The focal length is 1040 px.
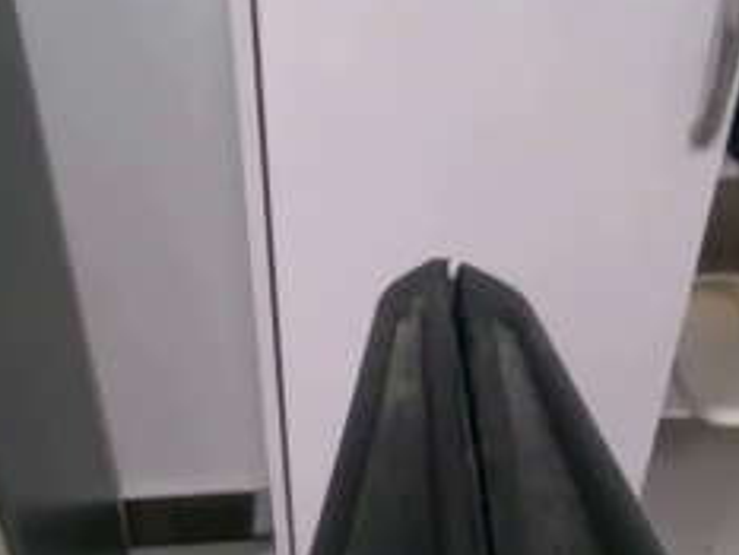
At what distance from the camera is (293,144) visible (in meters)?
0.460

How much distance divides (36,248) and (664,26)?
0.425m

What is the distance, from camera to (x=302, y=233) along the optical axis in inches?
19.17

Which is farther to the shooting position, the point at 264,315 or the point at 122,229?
the point at 122,229

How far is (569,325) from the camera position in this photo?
534mm

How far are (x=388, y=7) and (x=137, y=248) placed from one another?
39.5 centimetres

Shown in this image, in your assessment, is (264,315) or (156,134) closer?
(264,315)

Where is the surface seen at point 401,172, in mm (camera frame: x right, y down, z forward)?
(14, -47, 473)

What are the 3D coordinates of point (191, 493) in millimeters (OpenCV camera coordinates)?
(-158, 193, 913)

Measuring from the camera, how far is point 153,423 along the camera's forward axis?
870 millimetres

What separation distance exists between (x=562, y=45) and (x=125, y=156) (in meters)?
0.376

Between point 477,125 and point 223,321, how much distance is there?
0.399 metres

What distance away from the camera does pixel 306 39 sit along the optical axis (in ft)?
1.418

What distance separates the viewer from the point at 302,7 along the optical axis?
1.391ft

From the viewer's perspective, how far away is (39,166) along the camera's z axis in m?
0.702

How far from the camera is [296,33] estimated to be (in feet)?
1.410

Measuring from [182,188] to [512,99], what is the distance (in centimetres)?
34.6

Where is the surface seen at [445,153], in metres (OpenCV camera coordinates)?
(0.034, -0.055, 0.469)

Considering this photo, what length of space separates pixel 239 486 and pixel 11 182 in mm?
391

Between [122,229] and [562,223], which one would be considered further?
[122,229]

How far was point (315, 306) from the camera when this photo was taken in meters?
0.512
